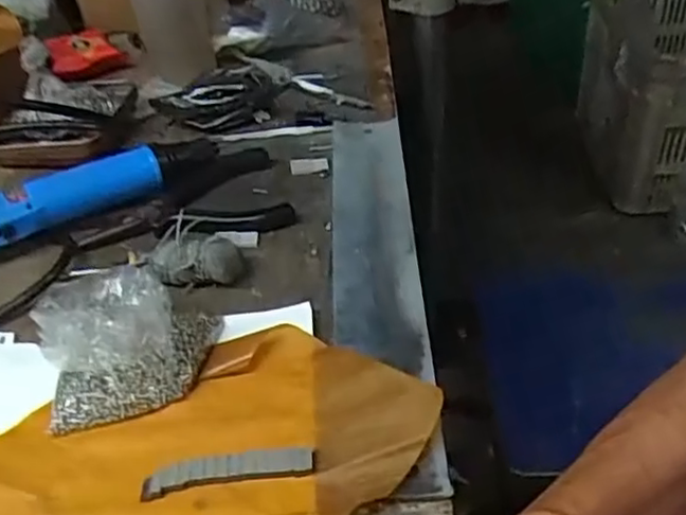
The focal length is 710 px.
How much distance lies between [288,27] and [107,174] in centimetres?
27.1

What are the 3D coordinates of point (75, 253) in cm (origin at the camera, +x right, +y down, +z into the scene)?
(-18.1, -0.3, 47.8)

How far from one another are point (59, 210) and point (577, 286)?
3.243 feet

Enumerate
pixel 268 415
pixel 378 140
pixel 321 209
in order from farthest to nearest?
pixel 378 140 → pixel 321 209 → pixel 268 415

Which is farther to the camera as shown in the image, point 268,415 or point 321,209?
point 321,209

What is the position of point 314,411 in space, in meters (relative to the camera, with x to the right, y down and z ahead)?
(-0.014, 0.077, 0.352)

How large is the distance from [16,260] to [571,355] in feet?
3.147

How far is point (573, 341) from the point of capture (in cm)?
122.3

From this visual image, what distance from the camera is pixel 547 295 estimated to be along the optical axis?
1241 mm

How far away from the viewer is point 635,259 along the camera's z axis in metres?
1.395

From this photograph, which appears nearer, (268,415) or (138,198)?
(268,415)

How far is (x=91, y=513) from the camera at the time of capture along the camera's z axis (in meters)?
0.324

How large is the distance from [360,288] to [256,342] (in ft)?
0.240

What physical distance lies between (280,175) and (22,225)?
18.3 centimetres

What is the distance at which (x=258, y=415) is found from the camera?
358 mm

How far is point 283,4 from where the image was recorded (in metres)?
0.826

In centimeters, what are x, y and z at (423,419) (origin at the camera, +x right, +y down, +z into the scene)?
(3.7, 7.4, 32.3)

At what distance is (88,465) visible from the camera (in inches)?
13.63

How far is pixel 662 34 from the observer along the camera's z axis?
163.6 cm

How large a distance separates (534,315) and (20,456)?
3.247 ft

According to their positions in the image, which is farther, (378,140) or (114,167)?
(378,140)

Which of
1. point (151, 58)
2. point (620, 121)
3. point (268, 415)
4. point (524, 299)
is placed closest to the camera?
point (268, 415)

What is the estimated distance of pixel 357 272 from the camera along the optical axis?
1.420ft
